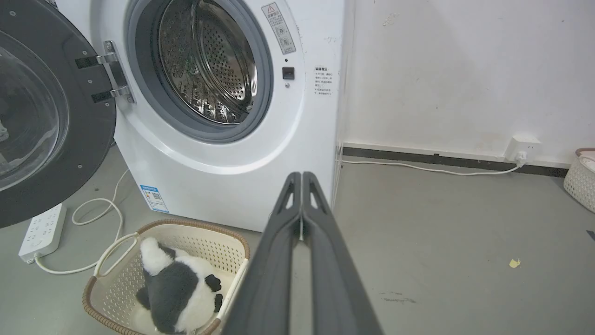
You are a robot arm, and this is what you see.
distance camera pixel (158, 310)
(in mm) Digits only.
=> 435
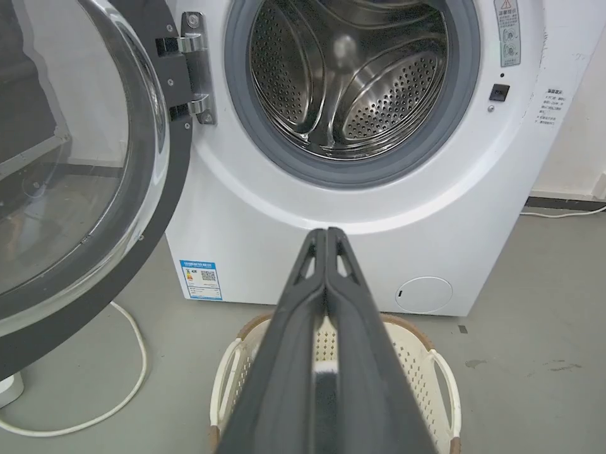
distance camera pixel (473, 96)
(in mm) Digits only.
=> 396
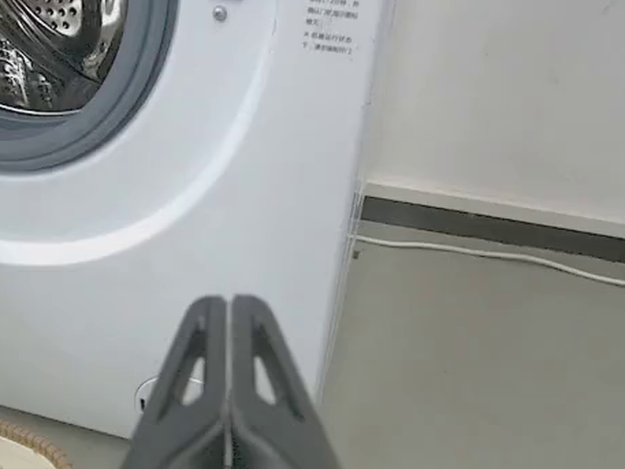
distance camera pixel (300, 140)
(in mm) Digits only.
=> 436
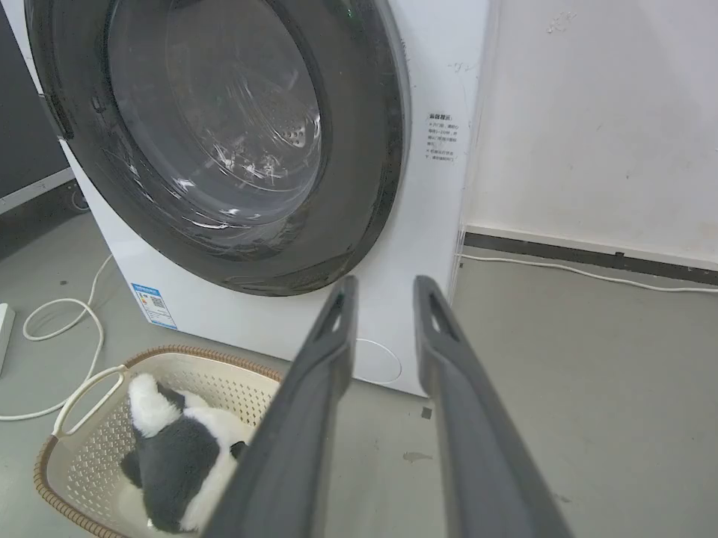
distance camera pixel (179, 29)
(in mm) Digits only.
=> 431
